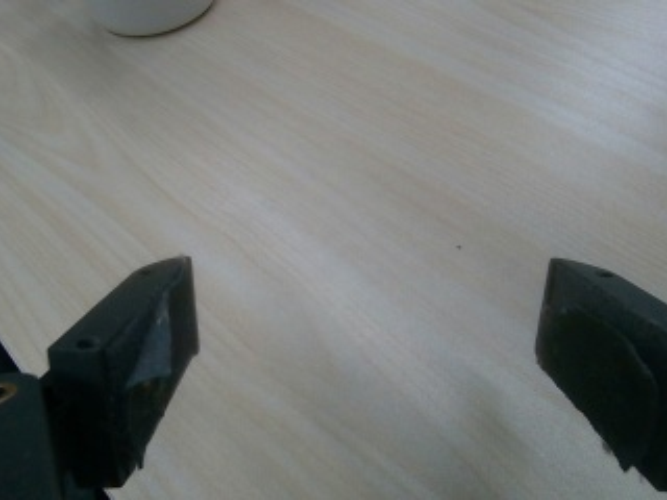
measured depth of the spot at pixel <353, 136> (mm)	180
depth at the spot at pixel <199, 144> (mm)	186
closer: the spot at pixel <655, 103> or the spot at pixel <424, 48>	spot at pixel <655, 103>
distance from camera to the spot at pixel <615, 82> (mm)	183
